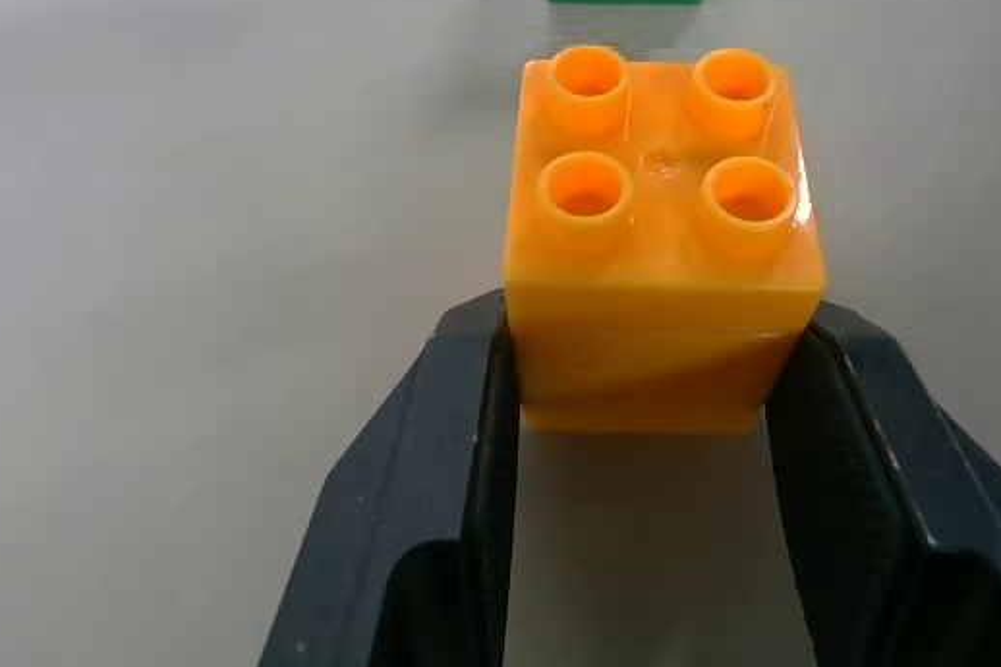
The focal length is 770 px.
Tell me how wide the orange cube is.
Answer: Roughly 32 mm.
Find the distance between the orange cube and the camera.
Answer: Somewhere near 78 mm.
